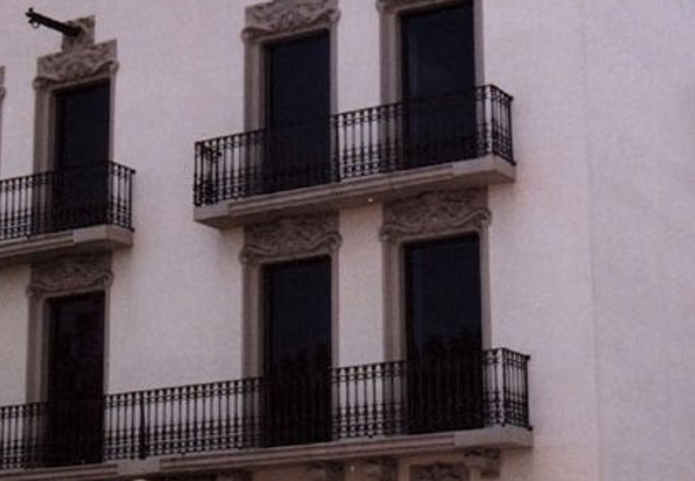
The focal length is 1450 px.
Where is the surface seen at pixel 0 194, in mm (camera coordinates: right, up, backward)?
(-5743, 753, -24880)

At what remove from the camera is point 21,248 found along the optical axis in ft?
77.8

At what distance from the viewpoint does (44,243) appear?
23560 mm

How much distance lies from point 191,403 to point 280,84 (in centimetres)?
521

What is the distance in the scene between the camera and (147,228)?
23.4 metres

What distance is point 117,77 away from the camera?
24.5 m

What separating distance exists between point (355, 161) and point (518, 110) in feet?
8.47

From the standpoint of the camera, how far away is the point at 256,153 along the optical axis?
2238cm

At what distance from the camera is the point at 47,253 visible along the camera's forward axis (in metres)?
24.0

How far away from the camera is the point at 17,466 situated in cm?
2336

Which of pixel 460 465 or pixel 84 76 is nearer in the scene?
pixel 460 465

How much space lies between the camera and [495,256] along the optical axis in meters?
20.2

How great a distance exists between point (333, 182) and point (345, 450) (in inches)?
158

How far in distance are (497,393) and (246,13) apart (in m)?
7.83

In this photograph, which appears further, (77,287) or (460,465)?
(77,287)

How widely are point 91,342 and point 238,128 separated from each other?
4.30 m

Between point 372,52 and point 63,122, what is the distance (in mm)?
6241

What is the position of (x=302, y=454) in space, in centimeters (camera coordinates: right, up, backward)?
(-61, -296, -2015)

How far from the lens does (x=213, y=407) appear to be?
2180cm

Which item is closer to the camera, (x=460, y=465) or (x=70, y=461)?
(x=460, y=465)

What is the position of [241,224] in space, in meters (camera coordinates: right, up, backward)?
(-1.60, 0.24, -22.35)
